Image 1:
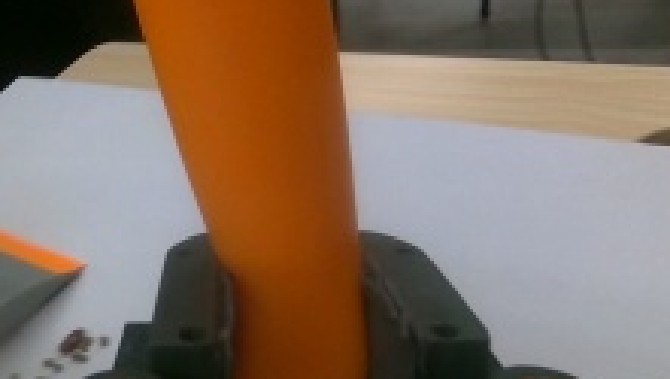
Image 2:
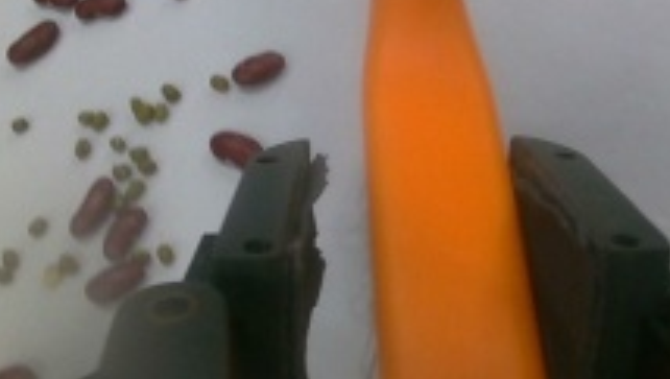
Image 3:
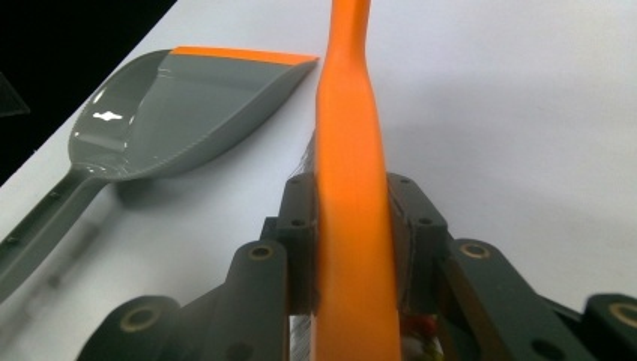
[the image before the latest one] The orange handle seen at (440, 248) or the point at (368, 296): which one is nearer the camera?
The orange handle seen at (440, 248).
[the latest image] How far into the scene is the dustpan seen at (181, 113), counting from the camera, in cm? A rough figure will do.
Approx. 27 centimetres.
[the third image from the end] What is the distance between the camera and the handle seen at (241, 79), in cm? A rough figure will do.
Approx. 8 centimetres.
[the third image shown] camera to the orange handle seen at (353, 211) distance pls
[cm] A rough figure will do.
Approx. 9 centimetres.
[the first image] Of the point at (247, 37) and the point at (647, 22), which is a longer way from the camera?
The point at (647, 22).
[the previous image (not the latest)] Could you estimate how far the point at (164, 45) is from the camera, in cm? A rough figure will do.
Approx. 20 centimetres.
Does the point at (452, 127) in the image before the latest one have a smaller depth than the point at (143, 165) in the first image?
Yes.
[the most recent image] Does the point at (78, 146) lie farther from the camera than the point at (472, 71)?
Yes.
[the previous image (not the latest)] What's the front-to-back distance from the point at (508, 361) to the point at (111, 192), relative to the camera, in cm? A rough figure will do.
Approx. 11 centimetres.
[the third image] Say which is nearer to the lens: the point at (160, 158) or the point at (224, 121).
The point at (224, 121).
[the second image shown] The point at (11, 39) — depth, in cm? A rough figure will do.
Approx. 22 centimetres.
